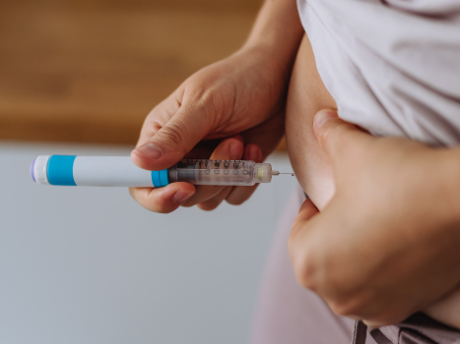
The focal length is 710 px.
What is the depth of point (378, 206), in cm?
30.5
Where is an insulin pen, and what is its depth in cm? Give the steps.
Pixel: (145, 177)
Opposite edges: (31, 171), (293, 175)
Apparent size = sqrt((293 - 31)^2 + (175 - 171)^2) = 262 px
Actual size ≈ 15.3 cm
Depth = focal length * actual size / apparent size = 710 * 15.3 / 262 = 41.5 cm
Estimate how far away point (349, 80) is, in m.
0.341
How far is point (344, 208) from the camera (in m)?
0.317
